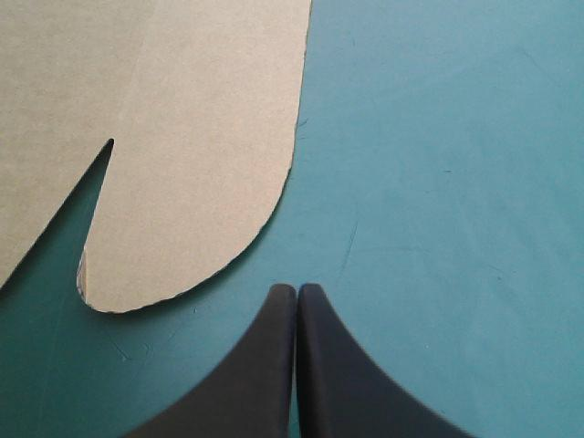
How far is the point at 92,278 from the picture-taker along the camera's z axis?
0.221 metres

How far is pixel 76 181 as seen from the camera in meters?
0.242

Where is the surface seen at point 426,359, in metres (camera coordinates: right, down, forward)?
(0.064, 0.076, 0.213)

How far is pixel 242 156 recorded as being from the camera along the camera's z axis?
0.830 feet

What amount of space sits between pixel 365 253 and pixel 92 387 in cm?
14.2

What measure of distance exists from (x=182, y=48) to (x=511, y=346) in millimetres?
246

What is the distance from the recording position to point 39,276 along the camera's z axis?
0.222 meters

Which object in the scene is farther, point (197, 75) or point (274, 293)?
point (197, 75)

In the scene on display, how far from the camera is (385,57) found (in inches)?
11.36

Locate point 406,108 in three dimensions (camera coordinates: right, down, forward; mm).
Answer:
(70, -54, 273)

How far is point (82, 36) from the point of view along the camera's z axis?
0.284 metres

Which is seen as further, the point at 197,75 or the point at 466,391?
the point at 197,75

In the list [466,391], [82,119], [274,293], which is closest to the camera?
[274,293]

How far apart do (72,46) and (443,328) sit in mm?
267

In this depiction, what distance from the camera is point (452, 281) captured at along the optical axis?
0.752 feet

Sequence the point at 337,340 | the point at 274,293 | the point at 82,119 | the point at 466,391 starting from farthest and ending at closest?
the point at 82,119
the point at 466,391
the point at 274,293
the point at 337,340

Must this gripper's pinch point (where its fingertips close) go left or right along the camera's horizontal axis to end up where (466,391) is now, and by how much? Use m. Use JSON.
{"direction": "right", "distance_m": 0.079}

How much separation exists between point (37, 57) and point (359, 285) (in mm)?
232

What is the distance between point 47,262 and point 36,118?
0.087m

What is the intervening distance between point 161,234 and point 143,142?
5.7cm

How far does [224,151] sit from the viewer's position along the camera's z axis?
254 millimetres

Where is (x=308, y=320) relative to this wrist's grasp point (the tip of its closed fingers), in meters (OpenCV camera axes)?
(0.002, -0.006, -0.025)

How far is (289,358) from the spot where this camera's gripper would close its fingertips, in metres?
0.036

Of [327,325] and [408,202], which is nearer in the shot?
[327,325]

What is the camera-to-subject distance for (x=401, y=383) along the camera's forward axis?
20.8cm

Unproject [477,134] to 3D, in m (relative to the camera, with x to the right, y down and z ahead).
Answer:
(0.110, -0.037, 0.267)

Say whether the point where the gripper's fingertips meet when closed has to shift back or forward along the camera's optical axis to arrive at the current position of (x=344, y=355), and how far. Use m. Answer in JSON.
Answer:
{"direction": "back", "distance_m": 0.039}
